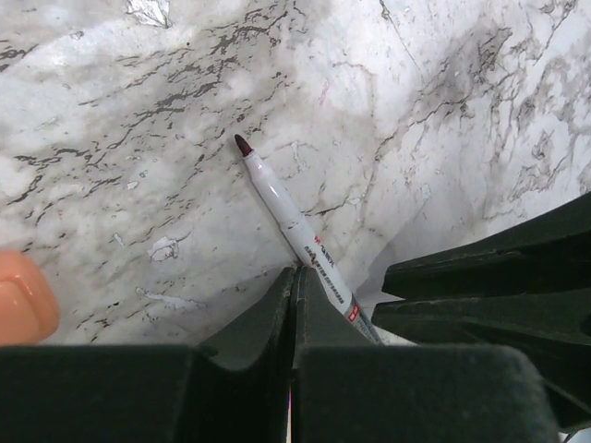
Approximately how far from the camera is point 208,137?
5.06 inches

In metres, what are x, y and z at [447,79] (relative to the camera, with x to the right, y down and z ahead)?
(0.076, -0.071, 0.197)

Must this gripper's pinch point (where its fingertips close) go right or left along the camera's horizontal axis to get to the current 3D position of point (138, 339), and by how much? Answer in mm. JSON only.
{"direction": "left", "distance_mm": 48}

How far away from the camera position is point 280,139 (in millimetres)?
144

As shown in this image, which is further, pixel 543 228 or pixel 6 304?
pixel 543 228

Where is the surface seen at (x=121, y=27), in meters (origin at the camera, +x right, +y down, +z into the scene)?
(-0.047, -0.053, 0.111)

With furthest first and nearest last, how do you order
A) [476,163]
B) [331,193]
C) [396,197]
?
[476,163] > [396,197] > [331,193]

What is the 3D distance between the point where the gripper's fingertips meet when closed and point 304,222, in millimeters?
20

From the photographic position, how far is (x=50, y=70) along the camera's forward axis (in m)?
0.103

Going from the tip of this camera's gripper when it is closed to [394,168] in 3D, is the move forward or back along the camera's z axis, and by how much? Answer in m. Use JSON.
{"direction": "forward", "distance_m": 0.033}

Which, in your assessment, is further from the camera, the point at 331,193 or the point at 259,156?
the point at 331,193

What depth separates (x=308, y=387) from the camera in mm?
33

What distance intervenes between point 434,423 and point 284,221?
0.117m

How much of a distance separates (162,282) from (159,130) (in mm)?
46

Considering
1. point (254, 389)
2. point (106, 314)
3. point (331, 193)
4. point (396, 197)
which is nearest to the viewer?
point (254, 389)

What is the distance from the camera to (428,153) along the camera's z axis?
7.68 inches

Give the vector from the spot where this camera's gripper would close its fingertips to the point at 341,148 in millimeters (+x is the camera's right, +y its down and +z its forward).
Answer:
(18, -50, 12)

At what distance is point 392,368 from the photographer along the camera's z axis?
33 millimetres

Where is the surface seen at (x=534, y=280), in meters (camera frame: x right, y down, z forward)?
(0.083, 0.020, 0.134)

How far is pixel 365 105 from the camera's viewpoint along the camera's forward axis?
0.167 meters

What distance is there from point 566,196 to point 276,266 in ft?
0.892

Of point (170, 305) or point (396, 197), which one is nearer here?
point (170, 305)

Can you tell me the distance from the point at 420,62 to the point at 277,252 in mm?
113

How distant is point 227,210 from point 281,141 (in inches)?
1.26

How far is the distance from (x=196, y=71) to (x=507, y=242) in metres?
0.117

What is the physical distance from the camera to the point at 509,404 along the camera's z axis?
3.0cm

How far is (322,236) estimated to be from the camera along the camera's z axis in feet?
0.527
